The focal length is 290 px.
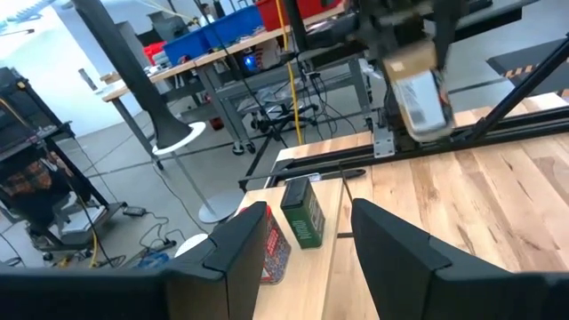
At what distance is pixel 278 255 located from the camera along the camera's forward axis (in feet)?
1.238

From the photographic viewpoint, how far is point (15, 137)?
207.8 cm

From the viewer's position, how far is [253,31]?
2851 mm

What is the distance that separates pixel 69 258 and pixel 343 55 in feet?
9.111

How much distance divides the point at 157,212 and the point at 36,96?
1296mm

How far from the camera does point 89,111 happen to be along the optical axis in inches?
180.90

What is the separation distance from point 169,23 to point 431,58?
155.53 inches

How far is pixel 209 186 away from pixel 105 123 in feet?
10.547

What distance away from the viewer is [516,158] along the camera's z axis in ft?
1.961

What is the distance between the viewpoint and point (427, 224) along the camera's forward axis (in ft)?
1.783

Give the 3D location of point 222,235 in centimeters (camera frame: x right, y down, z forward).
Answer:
(-1.7, 1.9, 7.5)

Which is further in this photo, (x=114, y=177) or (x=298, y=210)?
(x=114, y=177)

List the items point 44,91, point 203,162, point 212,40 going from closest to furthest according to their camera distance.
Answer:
point 212,40 → point 203,162 → point 44,91

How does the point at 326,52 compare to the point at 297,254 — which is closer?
the point at 297,254

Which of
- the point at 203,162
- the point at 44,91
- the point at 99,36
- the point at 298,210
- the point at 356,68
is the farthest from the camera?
the point at 44,91

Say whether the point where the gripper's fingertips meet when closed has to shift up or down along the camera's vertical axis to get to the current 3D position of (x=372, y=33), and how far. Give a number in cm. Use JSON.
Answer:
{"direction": "up", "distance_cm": 18.8}

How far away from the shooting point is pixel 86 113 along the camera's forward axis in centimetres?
458.3

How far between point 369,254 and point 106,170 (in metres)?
4.656

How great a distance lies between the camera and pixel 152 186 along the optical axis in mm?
3197

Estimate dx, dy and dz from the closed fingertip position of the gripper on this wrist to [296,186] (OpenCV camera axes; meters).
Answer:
(0.003, 0.012, 0.277)

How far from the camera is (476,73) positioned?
2530 millimetres

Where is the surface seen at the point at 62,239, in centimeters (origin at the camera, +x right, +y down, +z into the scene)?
(-198.6, 67.8, 252.5)

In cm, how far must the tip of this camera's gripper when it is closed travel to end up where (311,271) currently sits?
28.4

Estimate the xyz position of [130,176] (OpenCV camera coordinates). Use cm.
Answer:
(-203.4, 17.3, 372.4)

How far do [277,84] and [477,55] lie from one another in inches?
80.73

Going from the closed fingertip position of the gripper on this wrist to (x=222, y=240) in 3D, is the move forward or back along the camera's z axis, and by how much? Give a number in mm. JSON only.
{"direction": "back", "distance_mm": 38}
